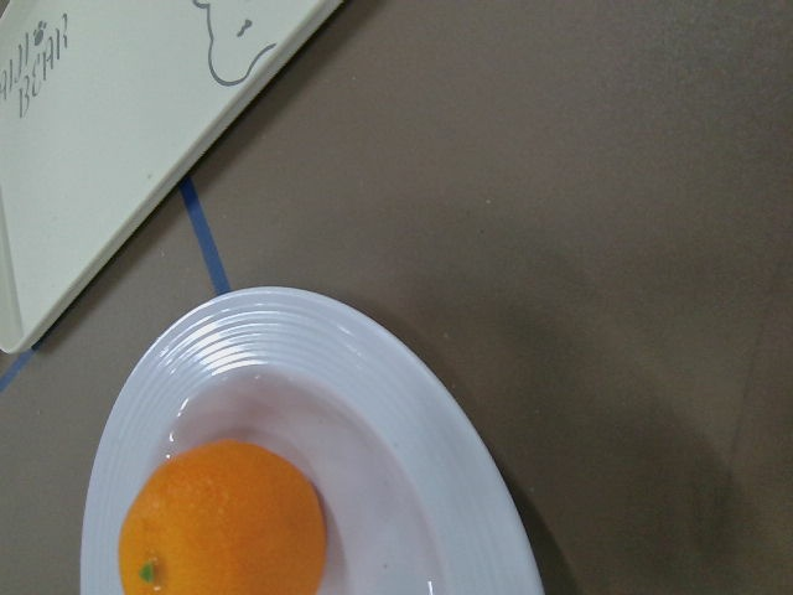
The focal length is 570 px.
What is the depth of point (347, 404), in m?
0.186
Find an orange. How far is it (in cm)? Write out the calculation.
Position in the image: (224, 521)
Opposite edges: (125, 517), (322, 517)
Apparent span = 322 - 125 = 197 px
Real span ≈ 6.5 cm
Distance = focal length · real span / apparent span = 570 · 6.5 / 197 = 18.8 cm
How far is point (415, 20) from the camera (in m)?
0.212
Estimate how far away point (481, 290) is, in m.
0.186
